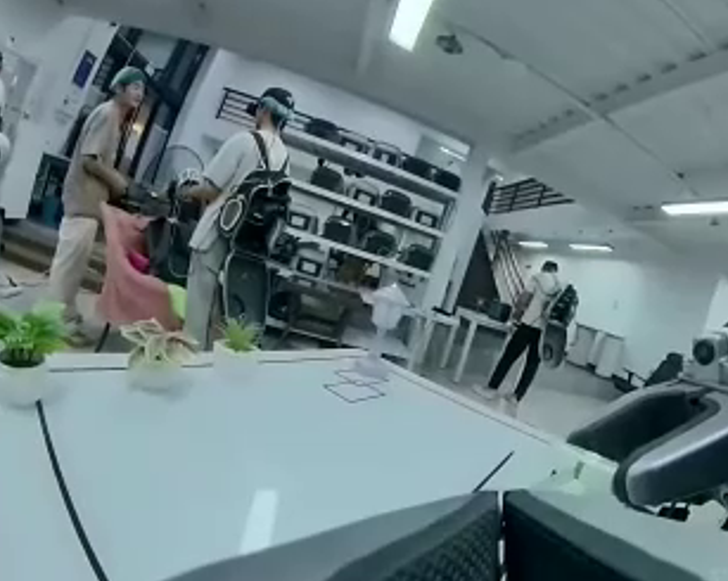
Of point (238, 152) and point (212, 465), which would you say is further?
point (238, 152)

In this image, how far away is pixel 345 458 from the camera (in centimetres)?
42.1

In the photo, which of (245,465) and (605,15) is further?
(605,15)

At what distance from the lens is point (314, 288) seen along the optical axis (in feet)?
11.35

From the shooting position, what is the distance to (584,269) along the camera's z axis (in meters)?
4.70

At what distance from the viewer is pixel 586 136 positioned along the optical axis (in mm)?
2834

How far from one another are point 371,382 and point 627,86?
9.617ft

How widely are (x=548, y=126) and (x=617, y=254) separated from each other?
249.8 cm

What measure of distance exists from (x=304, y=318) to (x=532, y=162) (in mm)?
3072

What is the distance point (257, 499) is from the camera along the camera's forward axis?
319 mm

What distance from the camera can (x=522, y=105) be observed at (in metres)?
3.03

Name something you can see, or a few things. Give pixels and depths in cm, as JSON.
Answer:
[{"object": "green case", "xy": [570, 470], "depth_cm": 15.7}]

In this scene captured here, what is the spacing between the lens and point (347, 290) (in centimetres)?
364.6

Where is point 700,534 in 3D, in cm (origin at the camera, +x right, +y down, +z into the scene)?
(6.6, 5.3, 4.2)

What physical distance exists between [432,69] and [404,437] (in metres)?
3.52

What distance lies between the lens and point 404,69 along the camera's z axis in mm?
3315

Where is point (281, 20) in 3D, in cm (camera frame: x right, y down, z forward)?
(-93.8, -249.8, 311.7)

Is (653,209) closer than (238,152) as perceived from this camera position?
No
